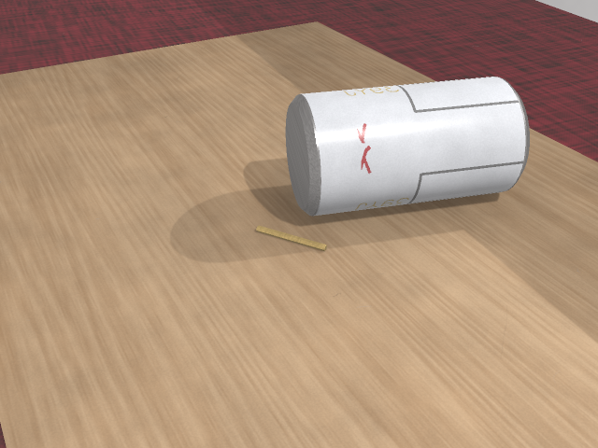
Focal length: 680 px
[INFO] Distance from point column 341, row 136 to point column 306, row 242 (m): 0.057
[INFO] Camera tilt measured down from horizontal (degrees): 33
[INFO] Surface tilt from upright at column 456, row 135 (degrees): 30
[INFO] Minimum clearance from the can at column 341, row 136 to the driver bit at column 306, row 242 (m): 0.015
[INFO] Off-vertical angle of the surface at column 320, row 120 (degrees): 58
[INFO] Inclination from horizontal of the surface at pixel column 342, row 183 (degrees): 89
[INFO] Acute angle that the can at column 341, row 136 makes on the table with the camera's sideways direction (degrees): 13
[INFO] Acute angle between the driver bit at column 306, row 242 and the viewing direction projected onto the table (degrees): 63
